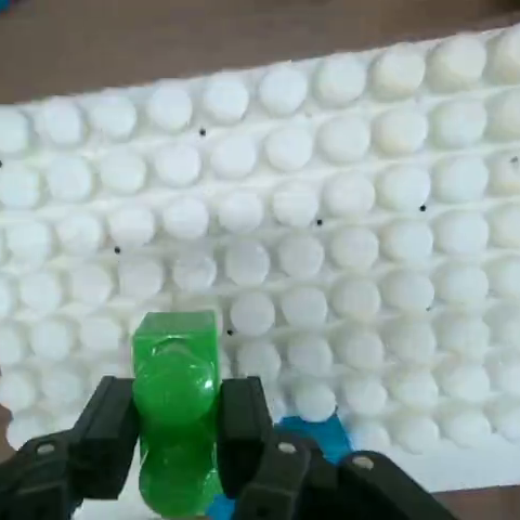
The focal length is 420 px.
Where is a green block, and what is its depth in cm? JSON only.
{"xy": [184, 381], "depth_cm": 12.2}
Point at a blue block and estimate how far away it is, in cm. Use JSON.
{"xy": [328, 433], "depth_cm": 25.5}
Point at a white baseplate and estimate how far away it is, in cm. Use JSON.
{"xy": [348, 203], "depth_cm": 23.8}
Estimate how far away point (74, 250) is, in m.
0.25
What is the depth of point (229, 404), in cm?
12.5
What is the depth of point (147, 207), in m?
0.25
